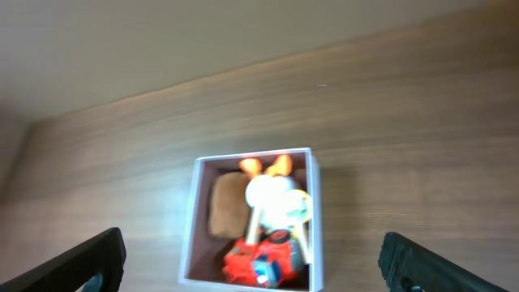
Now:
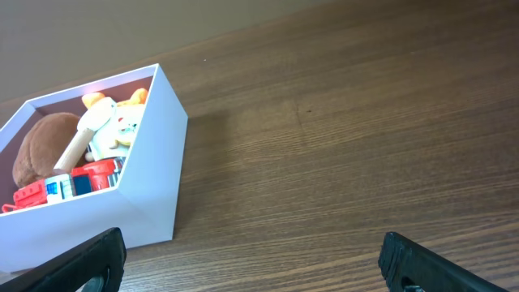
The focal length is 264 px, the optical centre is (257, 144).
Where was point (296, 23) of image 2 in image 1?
[427, 45]
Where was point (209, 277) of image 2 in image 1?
out of view
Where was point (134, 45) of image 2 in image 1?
[248, 53]
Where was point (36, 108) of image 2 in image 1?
[205, 162]
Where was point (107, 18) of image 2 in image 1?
[227, 34]
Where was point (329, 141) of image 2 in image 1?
[452, 233]
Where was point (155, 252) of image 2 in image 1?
out of view
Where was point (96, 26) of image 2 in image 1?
[216, 41]
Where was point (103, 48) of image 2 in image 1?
[220, 57]
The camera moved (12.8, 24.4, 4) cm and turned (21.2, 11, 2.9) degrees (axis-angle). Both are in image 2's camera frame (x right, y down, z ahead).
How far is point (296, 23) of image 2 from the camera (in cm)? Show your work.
Same point in image 1: (427, 45)
Lens distortion: small
With the camera's turn undone = (427, 45) rotated by (-21.2, -11, -2.9) degrees = (352, 145)
Disparity in y = 145 − 23 = 122 px
Pixels from centre = 145 − 144 = 1 px
Depth = (focal length × move down − pixels from centre × move ahead) / disparity = (264 × 24.4 − 1 × 4) / 122 = (6441.6 − 4) / 122 = 6437.6 / 122 = 52.8 cm
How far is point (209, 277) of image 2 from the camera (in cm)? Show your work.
Same point in image 1: out of view, so can't triangulate
Depth by eye ≈ 22.5 cm
